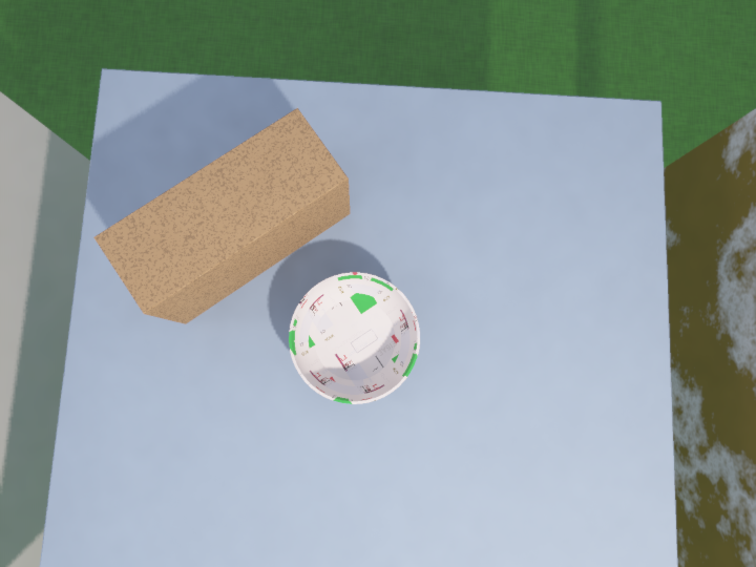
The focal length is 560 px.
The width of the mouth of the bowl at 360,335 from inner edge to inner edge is 13.3 centimetres.
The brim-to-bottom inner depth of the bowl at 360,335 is 4.8 centimetres.
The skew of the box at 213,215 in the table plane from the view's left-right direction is 35°.
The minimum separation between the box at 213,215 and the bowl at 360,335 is 5.7 centimetres.
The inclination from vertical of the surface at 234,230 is 90°.
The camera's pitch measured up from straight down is 9°.
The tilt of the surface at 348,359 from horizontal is 0°.
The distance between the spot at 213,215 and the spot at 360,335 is 21.2 centimetres.
